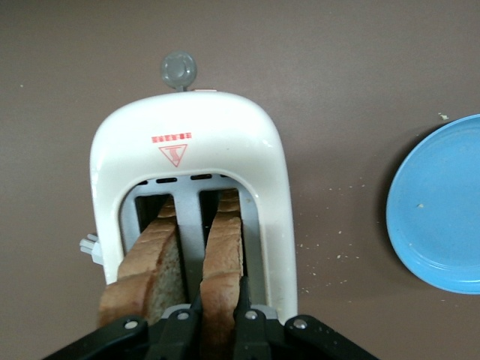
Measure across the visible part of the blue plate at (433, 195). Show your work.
Actual size ≈ 17.0 cm
Edges: (433, 133), (433, 285)
Size in pixels = 285 − 133 = 152 px
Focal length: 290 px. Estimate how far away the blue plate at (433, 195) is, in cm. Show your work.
Distance from the camera = focal length × actual size ÷ size in pixels = 290 × 17.0 ÷ 152 = 32.4 cm
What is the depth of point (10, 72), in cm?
32.7
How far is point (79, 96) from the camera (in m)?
0.328
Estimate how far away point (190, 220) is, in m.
0.184
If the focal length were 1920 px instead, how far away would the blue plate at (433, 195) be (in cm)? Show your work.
Distance from the camera = focal length × actual size ÷ size in pixels = 1920 × 17.0 ÷ 152 = 214.7 cm
